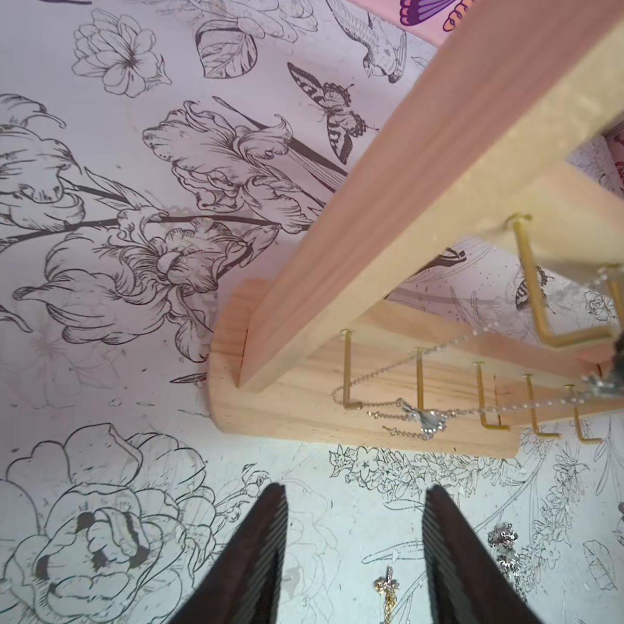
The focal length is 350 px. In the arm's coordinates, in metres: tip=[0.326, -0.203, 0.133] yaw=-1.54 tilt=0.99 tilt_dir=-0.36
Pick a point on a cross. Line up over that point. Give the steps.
Cross: pixel (385, 580)
Going straight down, the gripper lands at: (246, 488)
Gap right in the image ≈ 0.091 m
Gap up in the image ≈ -0.049 m
Image right, in the arm's axes = (cos(yaw), sin(yaw)) = (cos(-1.54), sin(-1.54)) = (0.031, -1.000)
Image up, in the arm's axes = (-sin(yaw), cos(yaw)) = (1.000, 0.031)
Move = gap right × image right + gap up × image up = 0.091 × (0.031, -1.000) + (-0.049) × (1.000, 0.031) = (-0.046, -0.093) m
New position = tip + move = (0.326, -0.203) + (-0.046, -0.093) = (0.280, -0.296) m
Distance to move = √((-0.046)² + (-0.093)²) = 0.104 m
Lined up already (within 0.02 m)? 0.104 ≥ 0.02, so no
